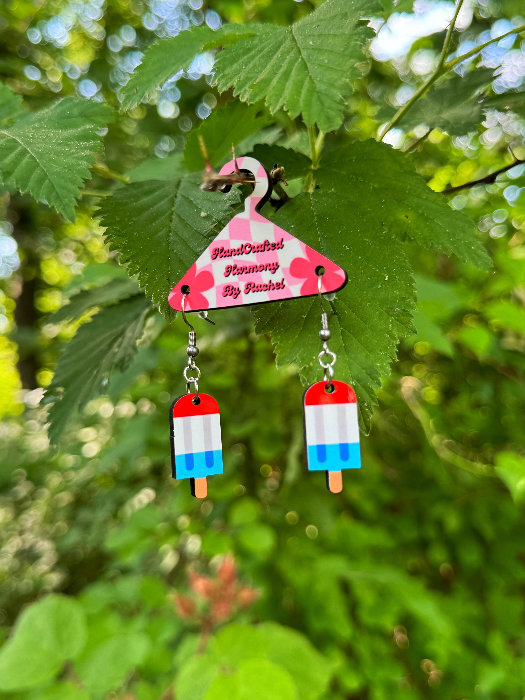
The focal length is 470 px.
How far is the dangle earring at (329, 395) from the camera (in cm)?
11.8
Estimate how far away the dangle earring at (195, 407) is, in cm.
12.6
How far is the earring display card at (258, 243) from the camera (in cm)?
12.1
